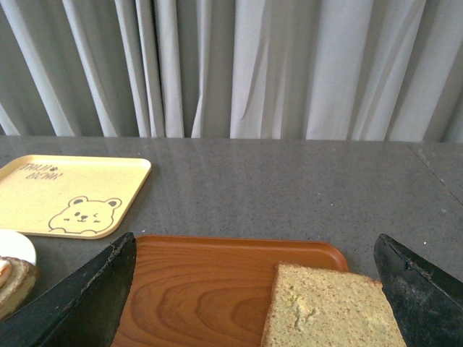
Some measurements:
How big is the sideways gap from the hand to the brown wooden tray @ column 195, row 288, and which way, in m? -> left 0.053
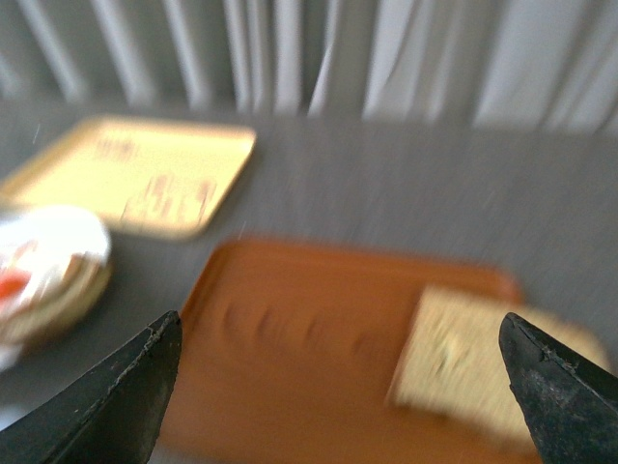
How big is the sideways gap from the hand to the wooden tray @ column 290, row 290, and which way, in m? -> left 0.027
